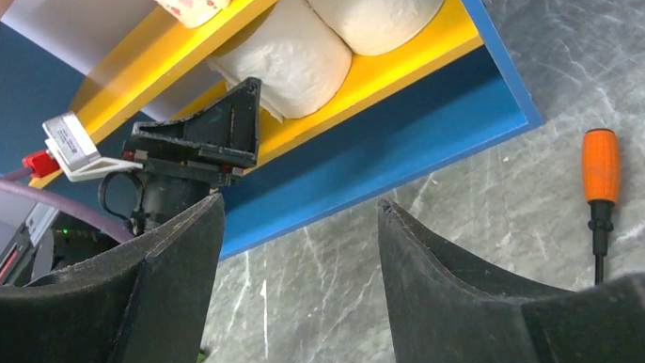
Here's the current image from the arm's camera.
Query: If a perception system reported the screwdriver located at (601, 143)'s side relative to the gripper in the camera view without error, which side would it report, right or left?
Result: right
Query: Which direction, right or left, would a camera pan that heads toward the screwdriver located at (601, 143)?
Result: right
